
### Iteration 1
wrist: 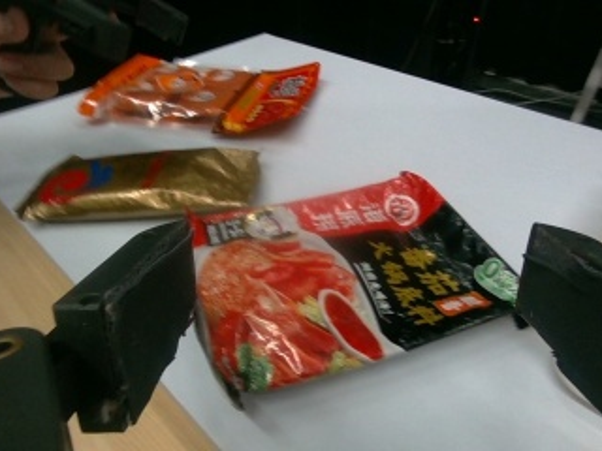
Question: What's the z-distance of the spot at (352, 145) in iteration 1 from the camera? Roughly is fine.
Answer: 43 cm


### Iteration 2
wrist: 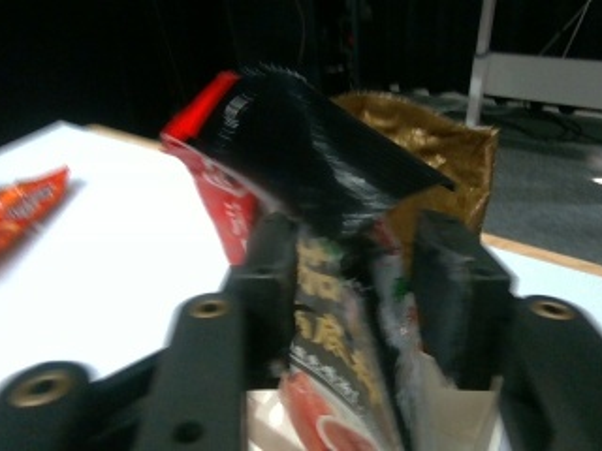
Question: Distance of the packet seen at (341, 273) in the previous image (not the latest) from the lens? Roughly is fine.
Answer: 26 cm


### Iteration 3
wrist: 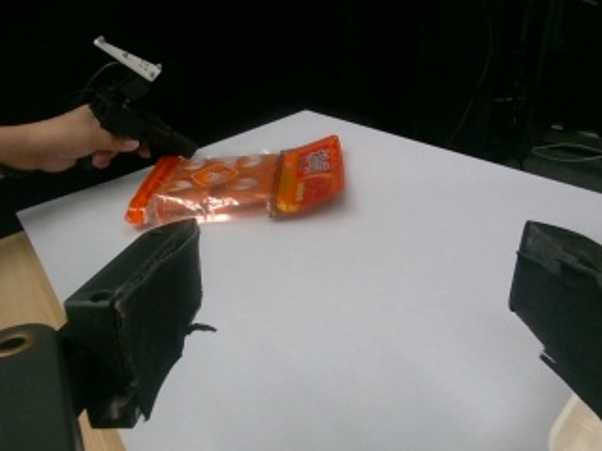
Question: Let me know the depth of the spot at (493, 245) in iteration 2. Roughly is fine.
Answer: 36 cm

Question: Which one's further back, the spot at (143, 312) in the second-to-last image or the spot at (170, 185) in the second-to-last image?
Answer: the spot at (170, 185) in the second-to-last image

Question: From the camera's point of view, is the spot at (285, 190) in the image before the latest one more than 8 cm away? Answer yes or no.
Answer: yes

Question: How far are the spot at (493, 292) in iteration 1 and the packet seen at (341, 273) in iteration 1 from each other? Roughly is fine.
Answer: 10 cm

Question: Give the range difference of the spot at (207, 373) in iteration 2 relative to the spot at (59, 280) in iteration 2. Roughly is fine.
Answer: -33 cm

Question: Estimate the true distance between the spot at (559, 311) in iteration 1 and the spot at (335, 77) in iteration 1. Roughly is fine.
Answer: 55 cm

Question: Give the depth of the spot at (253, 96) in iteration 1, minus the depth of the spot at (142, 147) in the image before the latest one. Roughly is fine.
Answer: -9 cm

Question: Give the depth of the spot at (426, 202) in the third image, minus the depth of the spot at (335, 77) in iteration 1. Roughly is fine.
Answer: -11 cm

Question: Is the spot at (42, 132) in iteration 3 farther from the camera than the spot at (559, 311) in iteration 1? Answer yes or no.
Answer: yes

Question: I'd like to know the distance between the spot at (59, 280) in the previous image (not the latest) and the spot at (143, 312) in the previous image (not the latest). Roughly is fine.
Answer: 11 cm

